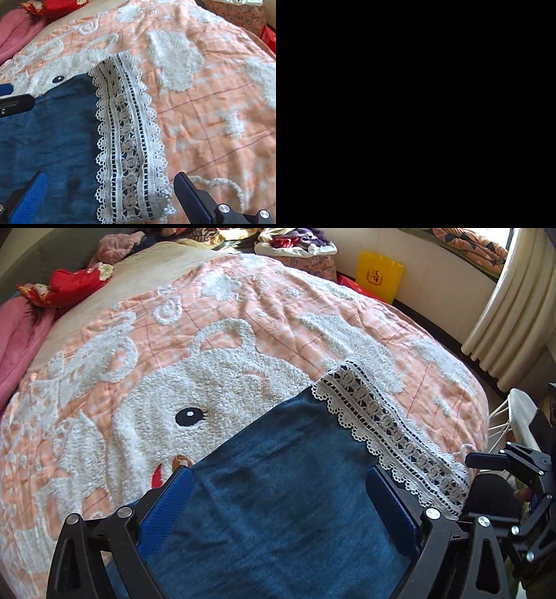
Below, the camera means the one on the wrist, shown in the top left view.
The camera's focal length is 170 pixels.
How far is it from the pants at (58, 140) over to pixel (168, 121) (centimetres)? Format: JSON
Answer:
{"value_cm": 13.6}
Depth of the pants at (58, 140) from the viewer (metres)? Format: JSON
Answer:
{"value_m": 0.187}
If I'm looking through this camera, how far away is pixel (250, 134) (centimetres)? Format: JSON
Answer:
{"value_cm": 14.7}
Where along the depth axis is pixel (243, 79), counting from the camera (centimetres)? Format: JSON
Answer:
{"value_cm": 19.3}
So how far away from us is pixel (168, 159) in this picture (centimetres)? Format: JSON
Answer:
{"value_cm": 15.5}
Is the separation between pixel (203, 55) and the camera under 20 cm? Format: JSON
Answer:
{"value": false}
